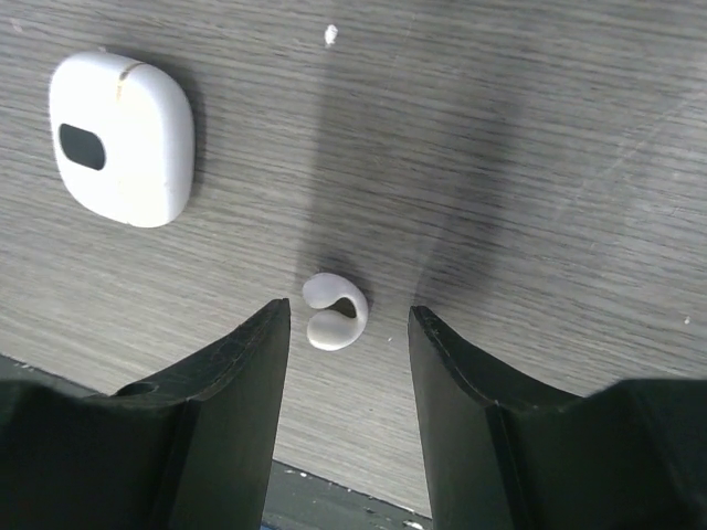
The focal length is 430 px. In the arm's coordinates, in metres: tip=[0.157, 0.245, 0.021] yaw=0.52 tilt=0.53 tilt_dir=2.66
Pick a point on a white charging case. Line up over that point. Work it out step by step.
White charging case: pixel (122, 120)
Going straight down, the gripper lands at: (350, 310)
Gap right in the picture ~ -0.064 m
Gap up in the picture ~ 0.065 m
Picture right, in the arm's axes = (cos(yaw), sin(yaw)) = (cos(0.52), sin(0.52)) = (0.868, 0.497)
Picture up, in the arm's axes = (-sin(yaw), cos(yaw)) = (-0.497, 0.868)
Move = gap right * picture right + gap up * picture up = -0.064 * (0.868, 0.497) + 0.065 * (-0.497, 0.868) = (-0.088, 0.025) m
New position = tip + move = (0.157, 0.245) + (-0.088, 0.025) = (0.069, 0.270) m
Length of the move = sqrt((-0.088)**2 + 0.025**2) = 0.091 m
Already lined up (within 0.02 m)? 0.091 >= 0.02, so no
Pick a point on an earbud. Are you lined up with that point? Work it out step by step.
Earbud: pixel (333, 331)
Going straight down, the gripper lands at: (350, 310)
Gap right in the picture ~ -0.005 m
Gap up in the picture ~ -0.007 m
Picture right, in the arm's axes = (cos(yaw), sin(yaw)) = (cos(0.52), sin(0.52)) = (0.868, 0.497)
Picture up, in the arm's axes = (-sin(yaw), cos(yaw)) = (-0.497, 0.868)
Move = gap right * picture right + gap up * picture up = -0.005 * (0.868, 0.497) + (-0.007) * (-0.497, 0.868) = (-0.001, -0.009) m
New position = tip + move = (0.157, 0.245) + (-0.001, -0.009) = (0.156, 0.236) m
Length of the move = sqrt((-0.001)**2 + (-0.009)**2) = 0.009 m
Lined up (within 0.02 m)? 0.009 < 0.02, so yes
